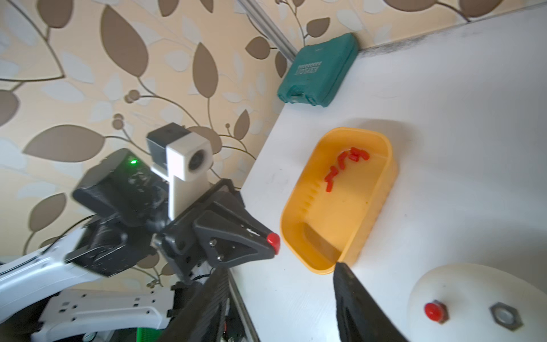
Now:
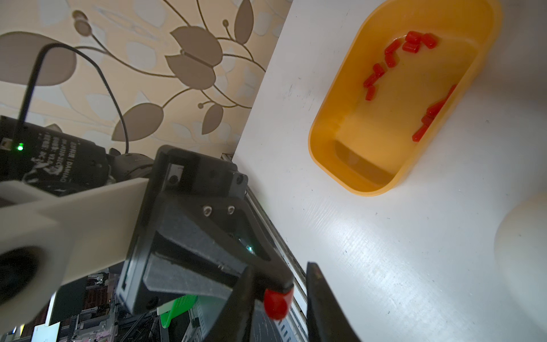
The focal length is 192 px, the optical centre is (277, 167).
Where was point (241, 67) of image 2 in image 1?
[236, 156]
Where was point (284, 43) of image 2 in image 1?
[270, 142]
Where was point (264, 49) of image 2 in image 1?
[256, 144]
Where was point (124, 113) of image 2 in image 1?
hidden
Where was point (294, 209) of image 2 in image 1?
[267, 289]
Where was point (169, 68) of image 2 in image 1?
hidden
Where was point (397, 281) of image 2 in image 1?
out of view
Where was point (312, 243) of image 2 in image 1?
[282, 329]
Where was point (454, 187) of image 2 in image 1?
[391, 269]
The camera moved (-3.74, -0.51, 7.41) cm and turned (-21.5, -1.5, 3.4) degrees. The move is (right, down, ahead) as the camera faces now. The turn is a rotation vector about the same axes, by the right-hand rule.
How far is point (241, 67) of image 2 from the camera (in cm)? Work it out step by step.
In image 1: (236, 156)
Lens distortion: small, but non-square pixels can throw off triangulation
Depth ≈ 62.3 cm
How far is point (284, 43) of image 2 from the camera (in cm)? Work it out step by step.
In image 1: (270, 142)
Lens distortion: small, but non-square pixels can throw off triangulation
Depth ≈ 53.6 cm
